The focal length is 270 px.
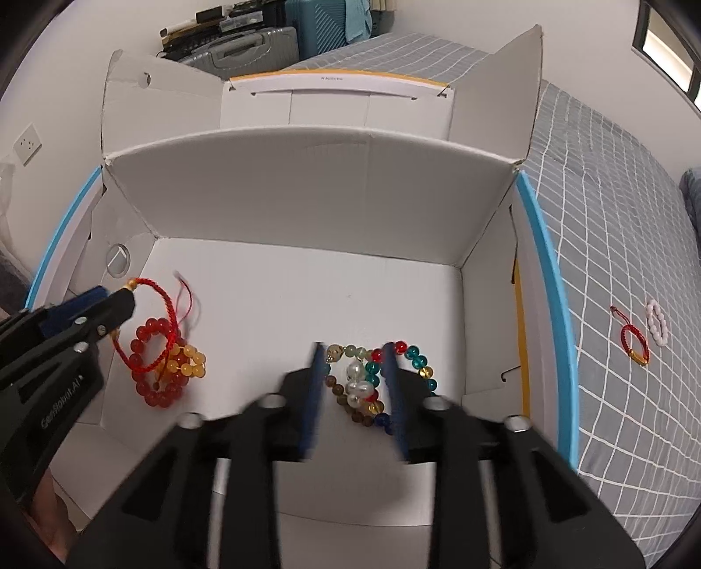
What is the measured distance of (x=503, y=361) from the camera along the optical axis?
0.447ft

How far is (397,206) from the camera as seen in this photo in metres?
0.185

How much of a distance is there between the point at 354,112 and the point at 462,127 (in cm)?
14.8

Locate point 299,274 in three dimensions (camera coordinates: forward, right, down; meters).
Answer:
(0.228, -0.051, -0.009)

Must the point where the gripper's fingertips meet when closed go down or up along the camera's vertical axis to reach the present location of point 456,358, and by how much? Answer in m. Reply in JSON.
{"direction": "down", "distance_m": 0.021}

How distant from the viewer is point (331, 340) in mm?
201

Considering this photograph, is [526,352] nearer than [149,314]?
Yes

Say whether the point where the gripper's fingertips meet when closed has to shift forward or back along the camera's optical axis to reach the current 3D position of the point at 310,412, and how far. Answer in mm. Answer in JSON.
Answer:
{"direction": "back", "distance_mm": 53}

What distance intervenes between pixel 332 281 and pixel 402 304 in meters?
0.061

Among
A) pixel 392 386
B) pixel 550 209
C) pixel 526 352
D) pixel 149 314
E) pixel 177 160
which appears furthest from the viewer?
pixel 550 209

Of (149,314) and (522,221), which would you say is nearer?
(522,221)

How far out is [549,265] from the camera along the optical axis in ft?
0.339

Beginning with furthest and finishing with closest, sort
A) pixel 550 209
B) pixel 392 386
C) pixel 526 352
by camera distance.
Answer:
pixel 550 209
pixel 526 352
pixel 392 386

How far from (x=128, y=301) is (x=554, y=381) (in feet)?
0.714

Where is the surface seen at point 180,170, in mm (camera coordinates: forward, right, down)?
(162, -138, -89)

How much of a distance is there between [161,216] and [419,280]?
0.260 meters

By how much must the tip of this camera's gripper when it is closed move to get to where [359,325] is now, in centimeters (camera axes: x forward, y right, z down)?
(7.8, 0.0, -0.5)

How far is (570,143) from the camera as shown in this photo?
458mm

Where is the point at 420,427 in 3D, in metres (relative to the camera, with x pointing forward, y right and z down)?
(0.070, 0.018, 0.042)

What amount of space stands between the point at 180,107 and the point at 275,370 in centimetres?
32.8

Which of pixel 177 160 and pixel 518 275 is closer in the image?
pixel 518 275

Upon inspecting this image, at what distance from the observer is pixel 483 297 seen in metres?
0.181

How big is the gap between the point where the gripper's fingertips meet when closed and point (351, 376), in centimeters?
6.1

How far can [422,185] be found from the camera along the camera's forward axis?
164 mm

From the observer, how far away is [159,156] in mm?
147

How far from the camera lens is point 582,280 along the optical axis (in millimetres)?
243

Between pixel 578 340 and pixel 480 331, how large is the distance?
0.142 meters
